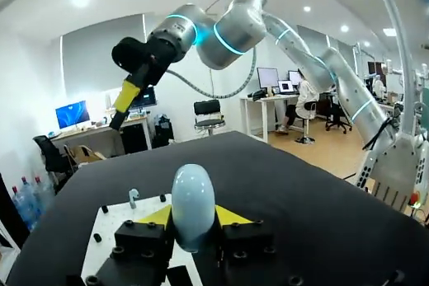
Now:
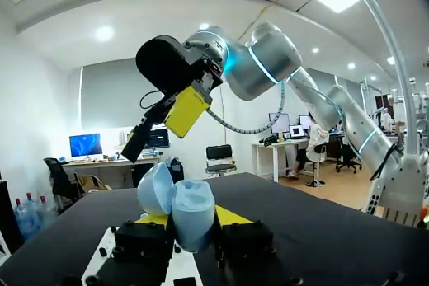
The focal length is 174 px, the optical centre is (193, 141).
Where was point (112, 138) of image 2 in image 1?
[98, 103]
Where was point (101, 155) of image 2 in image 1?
[88, 122]
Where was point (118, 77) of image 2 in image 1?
[99, 41]
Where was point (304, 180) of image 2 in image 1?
[294, 135]
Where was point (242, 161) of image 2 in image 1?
[230, 114]
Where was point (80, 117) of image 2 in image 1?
[64, 86]
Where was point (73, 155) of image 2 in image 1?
[61, 127]
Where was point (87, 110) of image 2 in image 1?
[70, 78]
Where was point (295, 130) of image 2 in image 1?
[284, 85]
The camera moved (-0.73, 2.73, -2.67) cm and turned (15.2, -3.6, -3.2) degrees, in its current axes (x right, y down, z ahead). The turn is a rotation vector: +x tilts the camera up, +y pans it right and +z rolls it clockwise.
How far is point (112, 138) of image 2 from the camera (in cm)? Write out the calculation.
Match in image 1: (98, 103)
Lens distortion: too large to triangulate
Estimated depth ~ 256.1 cm
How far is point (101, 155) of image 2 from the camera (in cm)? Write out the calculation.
Match in image 1: (88, 122)
Lens distortion: too large to triangulate
Estimated depth ~ 227.5 cm
